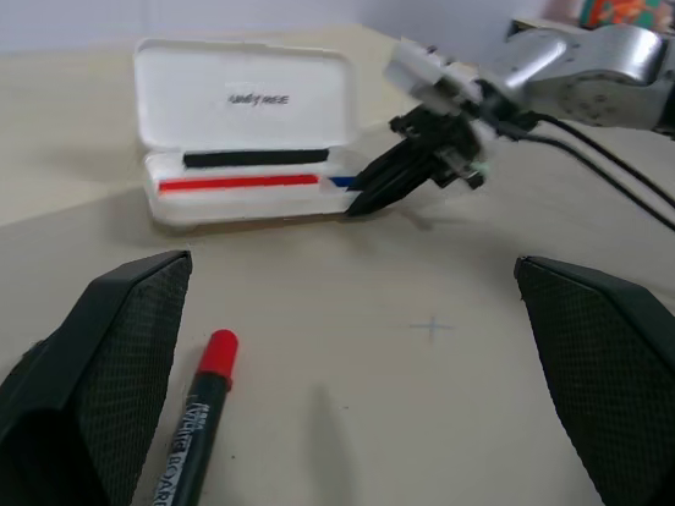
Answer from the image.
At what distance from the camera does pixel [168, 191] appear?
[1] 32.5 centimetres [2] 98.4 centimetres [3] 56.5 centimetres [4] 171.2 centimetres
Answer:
[1]
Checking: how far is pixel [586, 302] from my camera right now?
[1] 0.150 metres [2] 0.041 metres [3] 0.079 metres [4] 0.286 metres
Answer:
[3]
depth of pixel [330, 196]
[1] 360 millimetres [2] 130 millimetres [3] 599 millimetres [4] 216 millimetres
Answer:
[1]
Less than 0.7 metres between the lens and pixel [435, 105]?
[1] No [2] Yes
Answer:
[2]
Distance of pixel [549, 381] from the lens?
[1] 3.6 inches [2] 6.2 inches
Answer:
[1]
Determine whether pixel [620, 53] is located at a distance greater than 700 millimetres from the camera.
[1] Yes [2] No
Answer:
[2]
